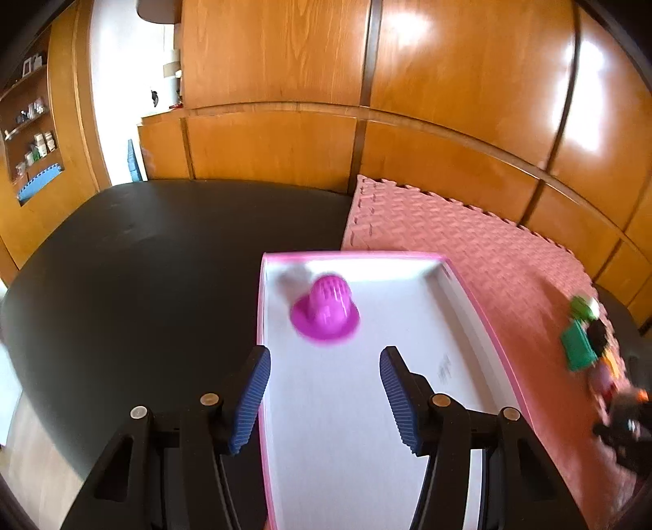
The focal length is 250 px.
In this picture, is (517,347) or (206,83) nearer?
(517,347)

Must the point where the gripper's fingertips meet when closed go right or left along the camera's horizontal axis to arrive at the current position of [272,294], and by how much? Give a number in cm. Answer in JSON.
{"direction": "left", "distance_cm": 4.5}

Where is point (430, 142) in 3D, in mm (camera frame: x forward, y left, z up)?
(365, -188, 252)

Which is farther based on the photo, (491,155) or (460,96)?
(491,155)

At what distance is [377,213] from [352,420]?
28.2 centimetres

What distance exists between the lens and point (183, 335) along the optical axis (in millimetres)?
223

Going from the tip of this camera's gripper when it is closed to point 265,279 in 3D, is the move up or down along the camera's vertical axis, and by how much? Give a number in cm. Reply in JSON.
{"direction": "up", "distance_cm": 3.9}

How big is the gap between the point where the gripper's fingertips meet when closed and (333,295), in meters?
0.06

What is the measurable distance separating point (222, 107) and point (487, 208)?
1.902ft

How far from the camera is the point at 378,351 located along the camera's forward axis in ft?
0.64

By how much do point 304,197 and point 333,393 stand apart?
35.2 cm

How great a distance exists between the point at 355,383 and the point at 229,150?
0.51m

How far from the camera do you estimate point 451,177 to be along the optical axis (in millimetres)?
400

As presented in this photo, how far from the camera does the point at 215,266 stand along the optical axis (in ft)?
0.96

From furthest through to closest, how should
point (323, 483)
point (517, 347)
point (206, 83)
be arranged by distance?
point (206, 83)
point (517, 347)
point (323, 483)

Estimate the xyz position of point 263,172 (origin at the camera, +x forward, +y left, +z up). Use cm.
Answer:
(47.8, 12.7, 23.4)

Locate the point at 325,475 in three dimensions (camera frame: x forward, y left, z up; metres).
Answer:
(0.126, -0.001, -0.122)

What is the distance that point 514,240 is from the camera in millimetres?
362

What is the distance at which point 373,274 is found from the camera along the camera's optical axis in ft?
0.79

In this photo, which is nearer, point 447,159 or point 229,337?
point 229,337

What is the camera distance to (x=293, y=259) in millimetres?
218

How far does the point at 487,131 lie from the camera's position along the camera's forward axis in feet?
1.03

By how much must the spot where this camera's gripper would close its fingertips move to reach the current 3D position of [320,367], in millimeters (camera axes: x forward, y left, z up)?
(50, 3, -27)

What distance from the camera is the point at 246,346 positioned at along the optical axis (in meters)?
0.22

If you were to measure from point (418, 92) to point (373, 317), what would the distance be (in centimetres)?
37.7

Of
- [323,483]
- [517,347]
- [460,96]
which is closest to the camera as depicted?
[323,483]

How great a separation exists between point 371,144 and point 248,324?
0.37 metres
